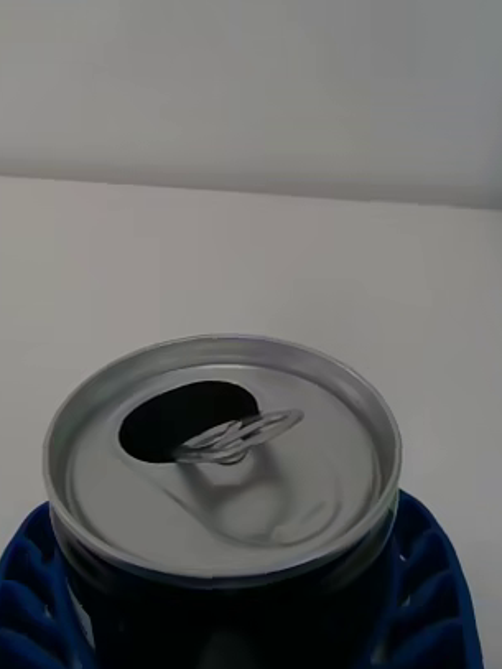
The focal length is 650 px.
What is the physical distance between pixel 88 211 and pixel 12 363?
3.84 inches

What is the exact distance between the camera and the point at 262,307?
0.858ft

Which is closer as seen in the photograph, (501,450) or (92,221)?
(501,450)

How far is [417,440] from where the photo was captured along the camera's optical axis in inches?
8.47

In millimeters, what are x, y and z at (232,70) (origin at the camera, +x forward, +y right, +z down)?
(277, -8, -116)

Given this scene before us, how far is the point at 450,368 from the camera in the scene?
235 mm

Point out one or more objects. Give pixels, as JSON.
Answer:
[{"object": "aluminum can", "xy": [224, 511]}]

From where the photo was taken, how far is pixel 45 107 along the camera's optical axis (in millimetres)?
314

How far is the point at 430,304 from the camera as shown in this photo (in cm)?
25.7

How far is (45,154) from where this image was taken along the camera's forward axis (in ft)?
1.098

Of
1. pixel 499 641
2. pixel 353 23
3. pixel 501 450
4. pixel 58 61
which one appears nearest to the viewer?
pixel 499 641

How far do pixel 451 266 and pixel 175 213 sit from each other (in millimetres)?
130

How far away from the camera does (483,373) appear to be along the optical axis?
0.233 meters

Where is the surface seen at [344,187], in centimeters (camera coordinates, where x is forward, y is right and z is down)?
(30.9, 4.5, -7.1)

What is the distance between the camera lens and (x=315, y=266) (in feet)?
0.909

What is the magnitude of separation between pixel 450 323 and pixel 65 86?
209mm

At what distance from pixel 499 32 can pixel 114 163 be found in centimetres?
19.0

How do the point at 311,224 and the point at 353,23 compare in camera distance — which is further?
the point at 311,224
